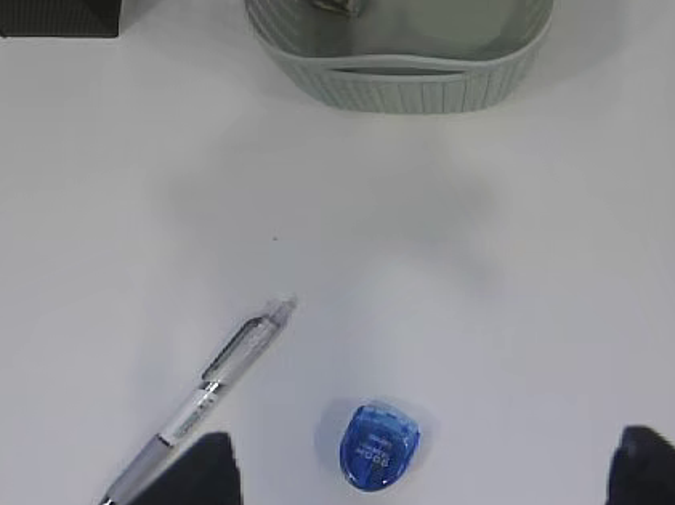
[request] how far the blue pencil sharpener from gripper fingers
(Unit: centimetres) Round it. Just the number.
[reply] 29
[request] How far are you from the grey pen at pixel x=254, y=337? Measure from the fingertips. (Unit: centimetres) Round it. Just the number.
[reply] 32
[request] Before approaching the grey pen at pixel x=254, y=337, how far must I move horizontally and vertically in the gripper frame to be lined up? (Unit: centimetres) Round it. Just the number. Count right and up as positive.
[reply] (-8, -13)
